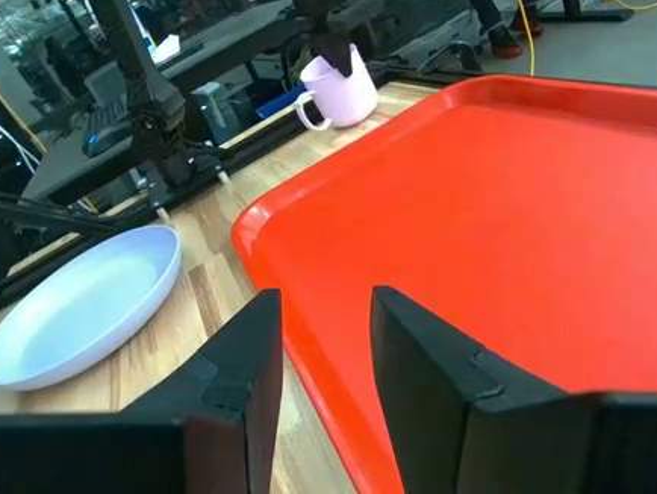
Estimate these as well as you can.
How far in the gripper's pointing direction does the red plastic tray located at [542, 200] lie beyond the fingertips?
About 0.263 meters, forward only.
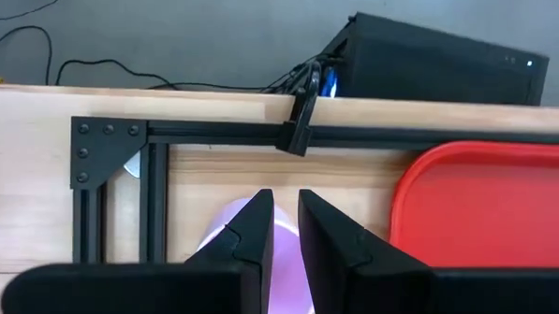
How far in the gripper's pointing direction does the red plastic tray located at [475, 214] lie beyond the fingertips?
About 0.166 meters, forward only.
